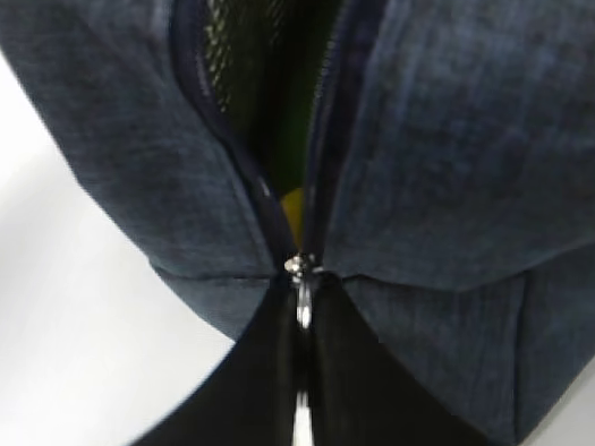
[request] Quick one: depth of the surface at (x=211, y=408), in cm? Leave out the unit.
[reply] 7.4
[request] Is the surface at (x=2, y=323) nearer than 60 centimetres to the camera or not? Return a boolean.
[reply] true
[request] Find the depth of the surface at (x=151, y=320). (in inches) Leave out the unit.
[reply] 10.0
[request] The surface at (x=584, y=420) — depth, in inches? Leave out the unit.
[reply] 7.4
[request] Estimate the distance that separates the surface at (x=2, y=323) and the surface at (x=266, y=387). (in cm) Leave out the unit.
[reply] 24.1
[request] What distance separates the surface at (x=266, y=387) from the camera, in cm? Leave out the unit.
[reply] 7.8
